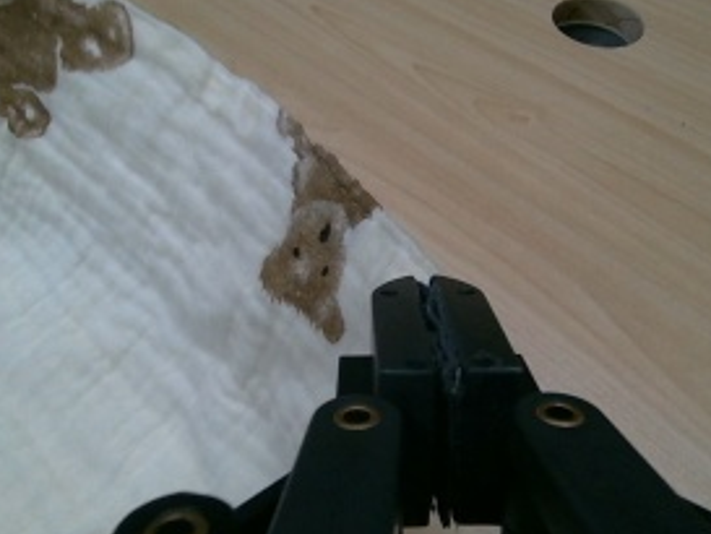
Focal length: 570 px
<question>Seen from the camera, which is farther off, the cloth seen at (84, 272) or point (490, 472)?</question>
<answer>The cloth seen at (84, 272)</answer>
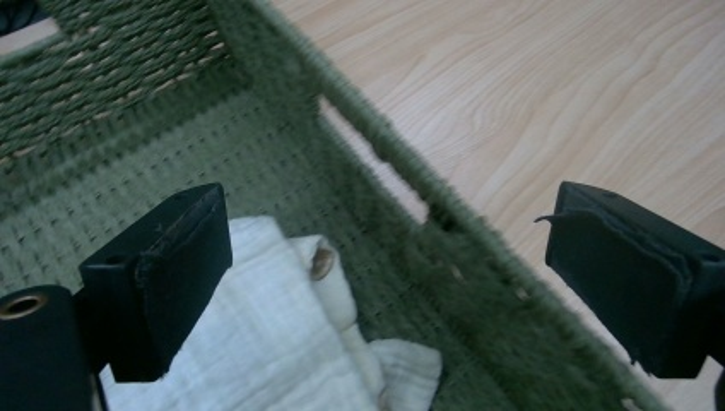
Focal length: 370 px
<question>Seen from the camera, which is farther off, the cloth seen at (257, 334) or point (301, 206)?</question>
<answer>Point (301, 206)</answer>
